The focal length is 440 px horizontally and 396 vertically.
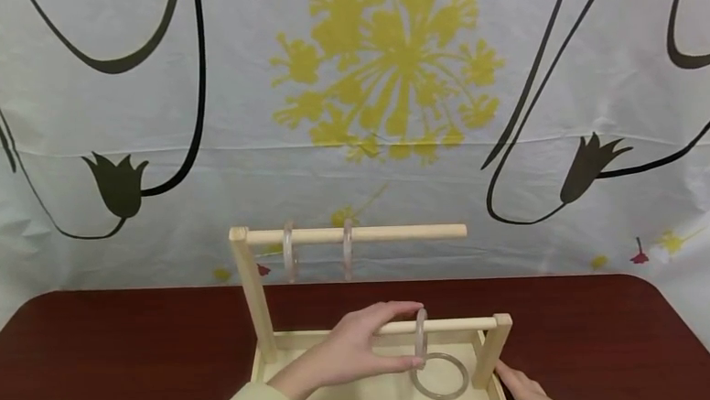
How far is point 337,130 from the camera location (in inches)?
20.39

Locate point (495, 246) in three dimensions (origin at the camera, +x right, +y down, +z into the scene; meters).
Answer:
(0.213, 0.079, 0.654)

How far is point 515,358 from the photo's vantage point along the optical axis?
0.570 meters

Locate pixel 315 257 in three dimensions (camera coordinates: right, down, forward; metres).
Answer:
(-0.062, 0.101, 0.678)

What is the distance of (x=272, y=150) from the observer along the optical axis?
1.743 feet

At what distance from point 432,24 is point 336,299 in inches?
17.90

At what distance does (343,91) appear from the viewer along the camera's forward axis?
0.487 meters

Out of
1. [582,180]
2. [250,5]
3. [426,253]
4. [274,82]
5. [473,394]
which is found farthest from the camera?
[426,253]

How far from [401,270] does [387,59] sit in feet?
1.178

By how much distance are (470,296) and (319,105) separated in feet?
1.306

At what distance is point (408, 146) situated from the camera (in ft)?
1.747

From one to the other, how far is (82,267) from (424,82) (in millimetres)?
564

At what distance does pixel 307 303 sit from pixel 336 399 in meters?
0.195

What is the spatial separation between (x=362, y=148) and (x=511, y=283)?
0.369 m

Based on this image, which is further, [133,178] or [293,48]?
[133,178]

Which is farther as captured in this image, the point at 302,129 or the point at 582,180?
the point at 582,180

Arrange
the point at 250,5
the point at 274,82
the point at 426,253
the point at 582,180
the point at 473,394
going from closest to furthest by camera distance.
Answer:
1. the point at 250,5
2. the point at 274,82
3. the point at 473,394
4. the point at 582,180
5. the point at 426,253

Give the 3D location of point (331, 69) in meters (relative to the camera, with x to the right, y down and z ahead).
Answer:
(-0.024, -0.151, 0.470)

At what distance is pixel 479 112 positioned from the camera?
505mm

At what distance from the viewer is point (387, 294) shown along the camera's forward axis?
0.694m

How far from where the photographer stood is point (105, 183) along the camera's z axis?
54.4cm

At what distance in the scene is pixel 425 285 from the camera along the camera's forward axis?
2.318 ft

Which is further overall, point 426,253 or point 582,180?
point 426,253
